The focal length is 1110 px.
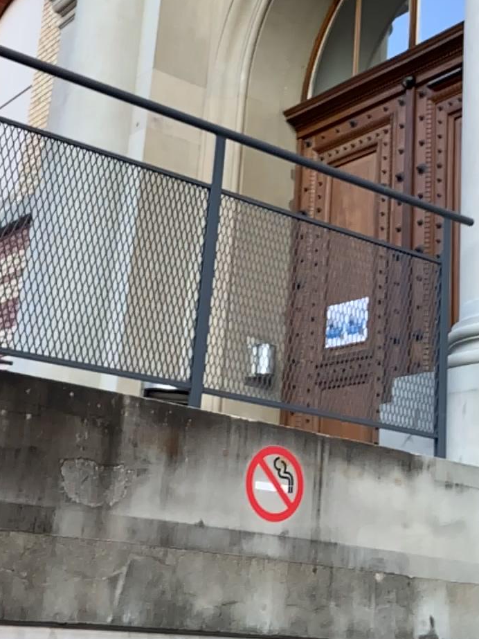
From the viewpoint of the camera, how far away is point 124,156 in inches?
134

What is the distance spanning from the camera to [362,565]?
3.19 metres

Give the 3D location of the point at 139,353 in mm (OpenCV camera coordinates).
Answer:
(-299, 99, 3353)

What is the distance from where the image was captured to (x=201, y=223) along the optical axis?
11.7 ft

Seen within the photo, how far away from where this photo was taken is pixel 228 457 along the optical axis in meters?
2.98

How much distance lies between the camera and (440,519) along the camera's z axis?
3398 mm

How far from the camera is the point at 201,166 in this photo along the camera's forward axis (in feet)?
11.7

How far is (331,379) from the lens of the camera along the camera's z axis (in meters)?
3.80

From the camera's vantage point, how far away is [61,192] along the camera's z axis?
3.26 m

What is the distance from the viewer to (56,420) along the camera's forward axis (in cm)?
268
